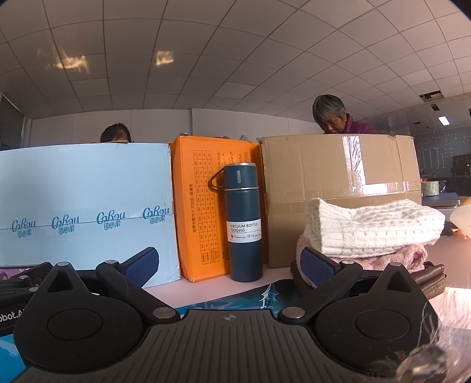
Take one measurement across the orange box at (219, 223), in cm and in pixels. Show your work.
Real size ≈ 29.1 cm
Edges: (213, 137), (223, 274)
Size in pixels = √((223 - 213)² + (274 - 137)²) = 137 px
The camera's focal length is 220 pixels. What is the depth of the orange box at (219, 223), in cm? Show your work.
Distance from the camera = focal length × real size / size in pixels = 220 × 29.1 / 137 = 46.7 cm
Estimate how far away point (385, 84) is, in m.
2.859
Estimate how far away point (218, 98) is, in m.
3.833
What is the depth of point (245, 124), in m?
4.555
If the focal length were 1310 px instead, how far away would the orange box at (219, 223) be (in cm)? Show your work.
Distance from the camera = focal length × real size / size in pixels = 1310 × 29.1 / 137 = 278.3 cm
